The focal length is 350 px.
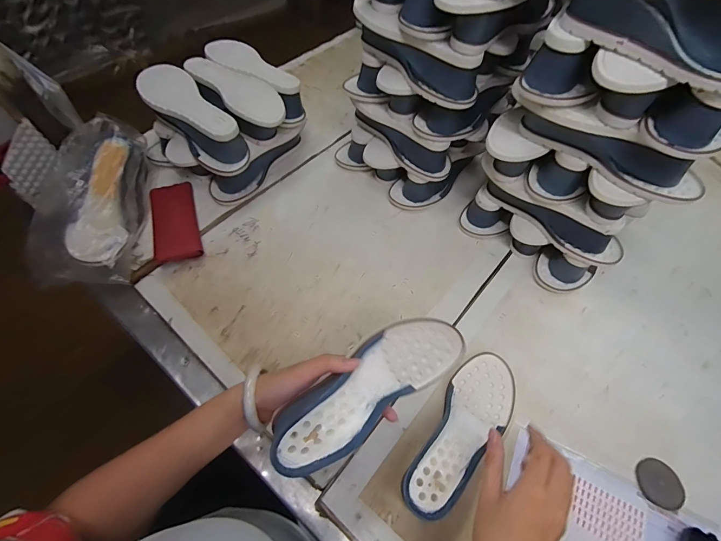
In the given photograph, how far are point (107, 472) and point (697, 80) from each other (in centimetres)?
70.4

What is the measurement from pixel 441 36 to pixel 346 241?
1.113ft

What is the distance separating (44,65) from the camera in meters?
1.900

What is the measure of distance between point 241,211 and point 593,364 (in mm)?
649

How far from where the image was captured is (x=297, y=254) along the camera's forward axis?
624 mm

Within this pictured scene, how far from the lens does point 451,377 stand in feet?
1.680

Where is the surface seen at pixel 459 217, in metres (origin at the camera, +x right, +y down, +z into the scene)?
(0.189, -0.101, 0.680)

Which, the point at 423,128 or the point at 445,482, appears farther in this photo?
the point at 423,128

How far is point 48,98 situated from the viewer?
0.484 meters

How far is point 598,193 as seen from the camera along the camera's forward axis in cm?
47.6

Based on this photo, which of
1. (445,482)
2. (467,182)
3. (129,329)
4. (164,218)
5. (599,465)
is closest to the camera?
(445,482)

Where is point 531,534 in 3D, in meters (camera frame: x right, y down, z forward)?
(0.147, 0.227, 0.302)

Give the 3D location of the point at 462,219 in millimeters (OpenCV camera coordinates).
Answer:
(195, -98, 678)

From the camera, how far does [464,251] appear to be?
64.9cm

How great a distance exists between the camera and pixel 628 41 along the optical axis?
1.185ft

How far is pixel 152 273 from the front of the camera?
0.595 meters

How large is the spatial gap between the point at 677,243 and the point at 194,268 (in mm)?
891

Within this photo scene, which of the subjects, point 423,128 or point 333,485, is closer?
point 333,485

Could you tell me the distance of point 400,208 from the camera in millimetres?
687

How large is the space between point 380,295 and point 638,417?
0.412m

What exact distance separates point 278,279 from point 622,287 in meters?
0.597

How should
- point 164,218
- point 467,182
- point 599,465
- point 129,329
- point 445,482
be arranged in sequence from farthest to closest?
1. point 467,182
2. point 164,218
3. point 129,329
4. point 599,465
5. point 445,482

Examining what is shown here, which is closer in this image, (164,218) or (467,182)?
(164,218)
